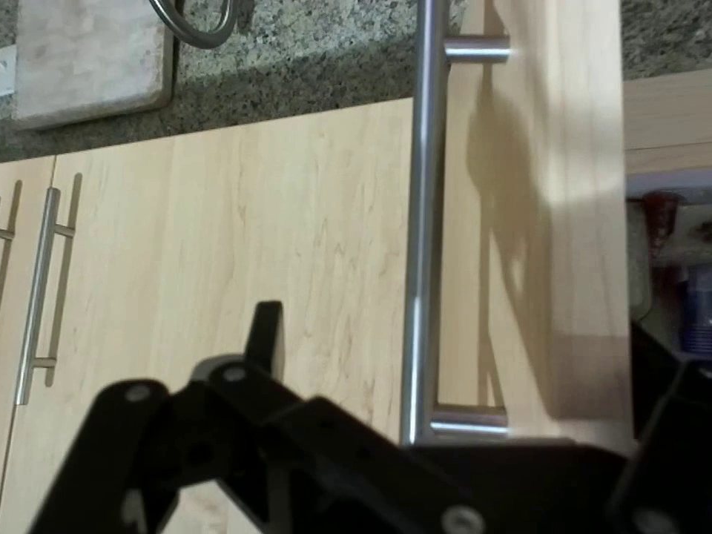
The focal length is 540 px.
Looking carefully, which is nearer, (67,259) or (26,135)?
(67,259)

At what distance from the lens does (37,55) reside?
1.052 meters

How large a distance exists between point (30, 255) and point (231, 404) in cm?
54.6

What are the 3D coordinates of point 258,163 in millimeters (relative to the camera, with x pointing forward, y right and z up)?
(459, -83, 88)

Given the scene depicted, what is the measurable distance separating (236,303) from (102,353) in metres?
0.149

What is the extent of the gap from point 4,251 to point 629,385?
621 millimetres

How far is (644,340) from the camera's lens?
0.441 feet

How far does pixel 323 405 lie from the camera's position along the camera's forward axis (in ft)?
0.317

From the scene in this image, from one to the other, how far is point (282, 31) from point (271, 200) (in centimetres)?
54.1

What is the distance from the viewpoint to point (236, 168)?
0.467 m

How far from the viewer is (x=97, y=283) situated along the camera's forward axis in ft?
1.658

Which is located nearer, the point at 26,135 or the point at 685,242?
the point at 685,242

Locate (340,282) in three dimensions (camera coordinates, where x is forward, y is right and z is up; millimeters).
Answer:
(407, -12, -12)

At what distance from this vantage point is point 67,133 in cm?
104.5

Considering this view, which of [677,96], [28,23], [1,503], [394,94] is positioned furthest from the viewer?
[28,23]

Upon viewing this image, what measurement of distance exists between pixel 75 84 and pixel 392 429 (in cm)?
94.8

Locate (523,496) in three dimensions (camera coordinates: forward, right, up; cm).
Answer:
(8.5, 2.6, -3.6)

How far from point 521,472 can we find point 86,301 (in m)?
0.503

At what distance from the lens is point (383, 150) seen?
0.415 m

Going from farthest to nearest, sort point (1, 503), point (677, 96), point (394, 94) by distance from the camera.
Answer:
point (394, 94)
point (1, 503)
point (677, 96)

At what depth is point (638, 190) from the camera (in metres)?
0.375

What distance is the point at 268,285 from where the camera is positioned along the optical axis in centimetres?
43.1

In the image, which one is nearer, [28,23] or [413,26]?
[413,26]
